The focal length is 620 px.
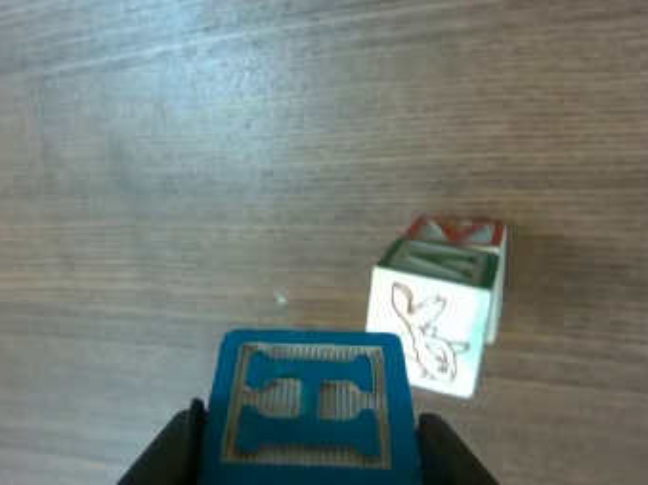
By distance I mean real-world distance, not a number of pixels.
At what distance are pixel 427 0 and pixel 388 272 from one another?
93 millimetres

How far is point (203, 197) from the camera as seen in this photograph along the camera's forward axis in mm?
242

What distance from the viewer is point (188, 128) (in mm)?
236

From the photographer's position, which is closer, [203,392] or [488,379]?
[488,379]

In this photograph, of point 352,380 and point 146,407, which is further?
point 146,407

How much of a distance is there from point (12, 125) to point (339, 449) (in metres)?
0.241

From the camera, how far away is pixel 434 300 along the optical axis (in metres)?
0.156

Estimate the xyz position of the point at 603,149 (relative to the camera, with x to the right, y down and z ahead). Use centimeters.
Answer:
(8.5, -2.8, 18.9)

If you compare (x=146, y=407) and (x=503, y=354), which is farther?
(x=146, y=407)

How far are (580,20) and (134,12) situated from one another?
6.18 inches

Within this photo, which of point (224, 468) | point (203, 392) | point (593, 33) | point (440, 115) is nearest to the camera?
point (224, 468)

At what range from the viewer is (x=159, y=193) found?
24.9 centimetres

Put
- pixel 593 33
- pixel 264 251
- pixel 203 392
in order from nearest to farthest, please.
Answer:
1. pixel 593 33
2. pixel 264 251
3. pixel 203 392

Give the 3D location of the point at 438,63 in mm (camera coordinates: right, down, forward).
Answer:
(37, -58, 199)

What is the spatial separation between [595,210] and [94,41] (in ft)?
0.637

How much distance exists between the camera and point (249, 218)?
238 mm

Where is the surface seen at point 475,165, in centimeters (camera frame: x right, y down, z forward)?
(4.9, -2.6, 20.4)

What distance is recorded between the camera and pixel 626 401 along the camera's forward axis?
20.9 centimetres

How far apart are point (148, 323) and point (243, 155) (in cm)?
9.1

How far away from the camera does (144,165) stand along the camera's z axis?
24.8cm

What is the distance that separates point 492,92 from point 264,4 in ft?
0.275

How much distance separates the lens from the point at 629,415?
209mm

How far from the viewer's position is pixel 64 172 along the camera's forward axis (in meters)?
0.263
